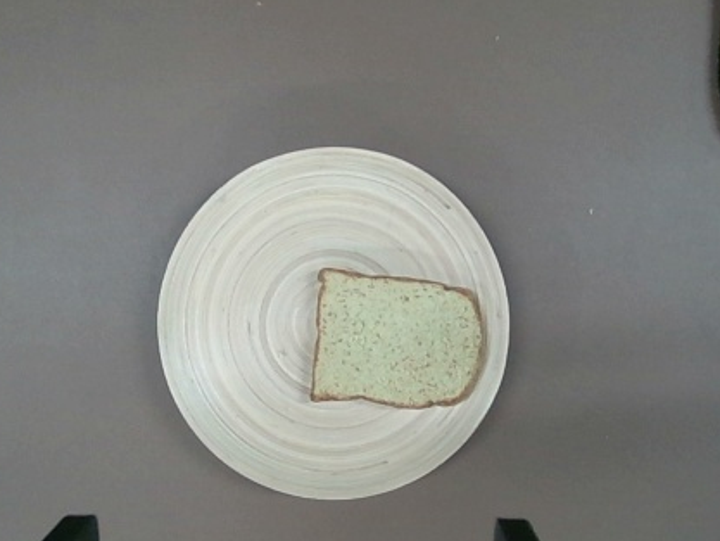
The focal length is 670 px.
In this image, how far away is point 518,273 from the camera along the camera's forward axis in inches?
24.50

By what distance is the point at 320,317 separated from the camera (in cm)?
58.6

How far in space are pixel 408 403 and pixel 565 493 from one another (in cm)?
18.0

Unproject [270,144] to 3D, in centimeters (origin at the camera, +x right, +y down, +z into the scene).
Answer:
(-8.3, -11.6, 62.1)

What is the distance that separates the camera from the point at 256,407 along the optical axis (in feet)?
1.94

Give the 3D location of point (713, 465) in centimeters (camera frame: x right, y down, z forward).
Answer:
(32.7, 18.1, 61.6)

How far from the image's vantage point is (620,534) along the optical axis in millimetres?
612

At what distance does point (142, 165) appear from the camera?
0.61 meters

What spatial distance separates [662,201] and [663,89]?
10.3 cm

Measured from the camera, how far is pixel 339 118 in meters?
0.62

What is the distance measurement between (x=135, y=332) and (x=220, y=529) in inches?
7.83

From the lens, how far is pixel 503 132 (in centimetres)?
62.5

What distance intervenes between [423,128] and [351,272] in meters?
0.15

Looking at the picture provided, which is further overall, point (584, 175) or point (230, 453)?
point (584, 175)

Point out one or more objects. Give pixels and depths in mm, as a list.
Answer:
- bread (397, 339): 576 mm
- plate (239, 317): 595 mm

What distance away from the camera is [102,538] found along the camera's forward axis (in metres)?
0.60
